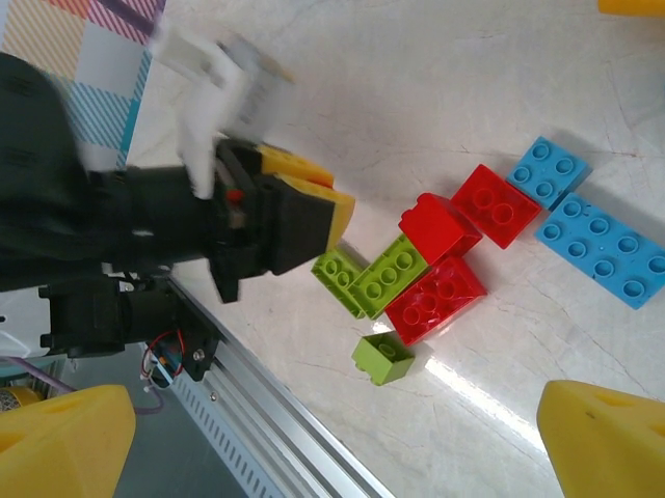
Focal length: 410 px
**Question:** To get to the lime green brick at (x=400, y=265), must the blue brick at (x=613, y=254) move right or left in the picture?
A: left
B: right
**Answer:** A

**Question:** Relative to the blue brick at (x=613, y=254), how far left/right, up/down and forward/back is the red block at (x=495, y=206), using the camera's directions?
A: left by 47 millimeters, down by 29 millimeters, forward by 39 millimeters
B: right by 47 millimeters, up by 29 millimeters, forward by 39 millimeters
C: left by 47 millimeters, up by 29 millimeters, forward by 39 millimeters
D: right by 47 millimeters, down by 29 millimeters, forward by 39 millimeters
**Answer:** C

